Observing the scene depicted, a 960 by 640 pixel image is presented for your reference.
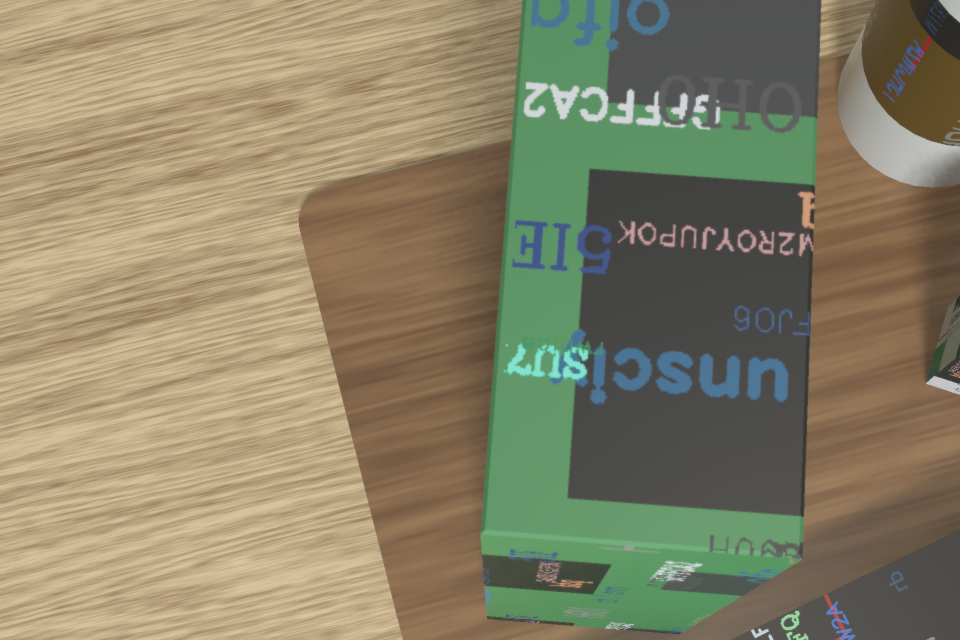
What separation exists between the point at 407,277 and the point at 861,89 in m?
0.16

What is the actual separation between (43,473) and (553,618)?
0.558ft

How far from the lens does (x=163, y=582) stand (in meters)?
0.54

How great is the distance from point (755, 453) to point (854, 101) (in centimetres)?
25.9

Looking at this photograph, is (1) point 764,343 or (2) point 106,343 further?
(2) point 106,343

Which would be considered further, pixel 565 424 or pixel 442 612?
pixel 442 612

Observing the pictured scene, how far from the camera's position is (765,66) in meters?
0.34

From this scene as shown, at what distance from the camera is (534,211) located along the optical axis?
33.5 centimetres

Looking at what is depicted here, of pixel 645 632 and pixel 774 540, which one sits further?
pixel 645 632

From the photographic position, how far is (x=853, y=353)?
0.56 m

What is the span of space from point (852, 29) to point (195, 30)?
22.2cm

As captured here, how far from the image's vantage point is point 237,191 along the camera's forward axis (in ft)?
1.88

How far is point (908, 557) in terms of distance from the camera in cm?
52.3

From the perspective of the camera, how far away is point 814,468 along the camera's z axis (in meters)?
0.55

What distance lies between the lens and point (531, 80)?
0.34m

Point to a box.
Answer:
(652, 311)

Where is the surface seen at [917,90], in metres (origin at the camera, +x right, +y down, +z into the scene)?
(0.128, -0.067, 0.506)

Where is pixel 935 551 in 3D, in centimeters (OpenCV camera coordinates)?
(13.8, 7.0, 52.3)
